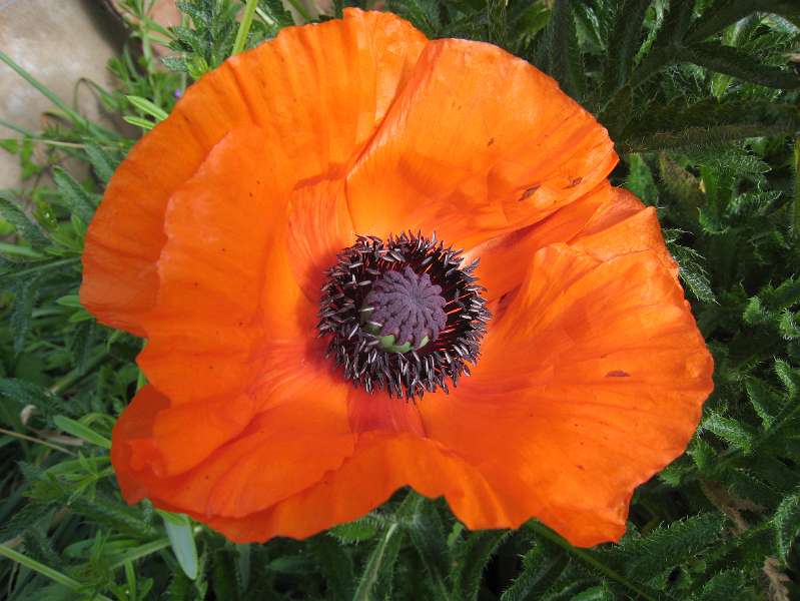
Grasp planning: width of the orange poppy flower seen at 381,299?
5.2 in

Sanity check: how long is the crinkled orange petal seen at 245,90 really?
3.3 in

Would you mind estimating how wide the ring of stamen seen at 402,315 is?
1.5 in

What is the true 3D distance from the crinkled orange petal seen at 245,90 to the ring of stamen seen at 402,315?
2.3 in

